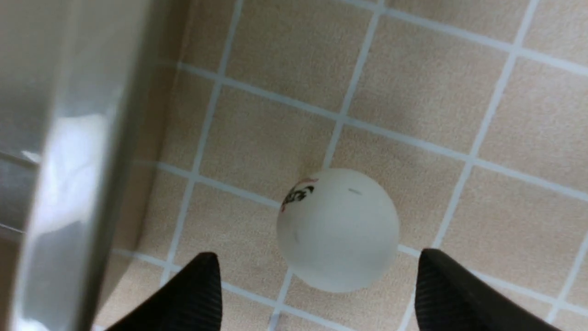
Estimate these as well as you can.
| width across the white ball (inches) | 1.5 |
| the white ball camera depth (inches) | 4.7 |
